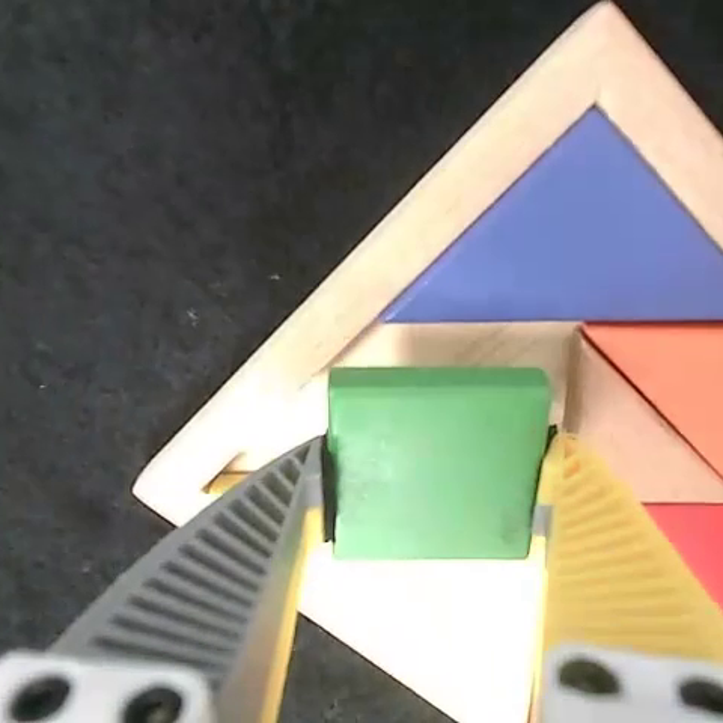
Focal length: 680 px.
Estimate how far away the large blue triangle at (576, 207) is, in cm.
11.3
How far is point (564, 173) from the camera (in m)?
0.109
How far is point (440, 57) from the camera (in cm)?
10.5
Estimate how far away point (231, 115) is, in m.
0.110
